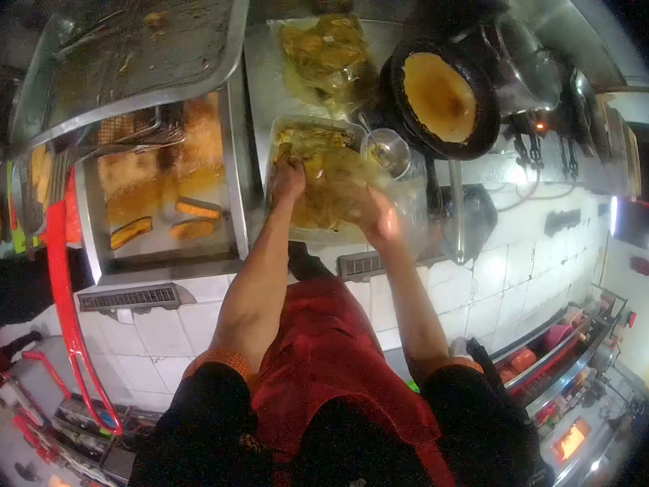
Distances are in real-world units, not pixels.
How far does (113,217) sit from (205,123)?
0.313 metres

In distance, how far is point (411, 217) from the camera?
434 mm

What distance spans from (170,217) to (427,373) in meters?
0.570

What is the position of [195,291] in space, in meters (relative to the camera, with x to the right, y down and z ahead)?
(-0.739, 0.276, 1.287)

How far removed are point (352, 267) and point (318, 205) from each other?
2.975ft

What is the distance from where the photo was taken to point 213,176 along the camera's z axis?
1.507ft

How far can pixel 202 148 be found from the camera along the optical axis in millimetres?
443

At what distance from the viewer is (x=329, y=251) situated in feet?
4.445

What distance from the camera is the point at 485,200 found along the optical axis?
93.1 centimetres

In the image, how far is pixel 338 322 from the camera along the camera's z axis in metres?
0.515

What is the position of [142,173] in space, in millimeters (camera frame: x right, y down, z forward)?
(-400, -159, 430)

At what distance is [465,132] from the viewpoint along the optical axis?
0.506 m

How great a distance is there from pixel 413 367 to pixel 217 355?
33.6 cm

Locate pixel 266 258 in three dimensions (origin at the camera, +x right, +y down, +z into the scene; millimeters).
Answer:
(-87, 23, 368)

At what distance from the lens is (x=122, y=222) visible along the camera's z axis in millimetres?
441

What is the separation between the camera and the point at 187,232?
448 millimetres

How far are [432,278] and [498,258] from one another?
0.689 m

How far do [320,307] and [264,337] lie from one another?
288 millimetres
